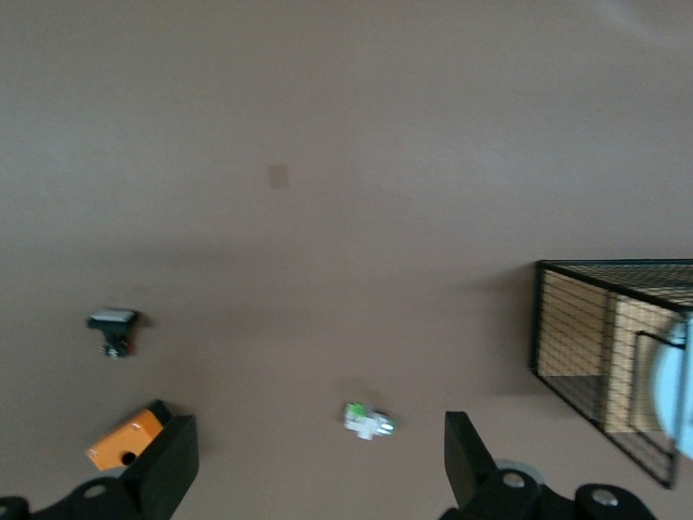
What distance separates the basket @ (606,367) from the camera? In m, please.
0.499 m

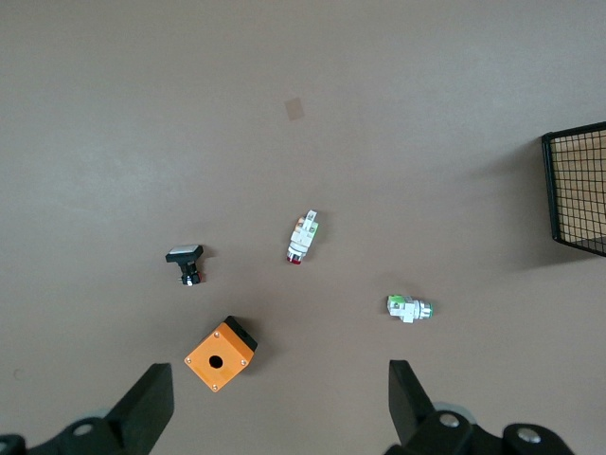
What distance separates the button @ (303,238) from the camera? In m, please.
0.540 m

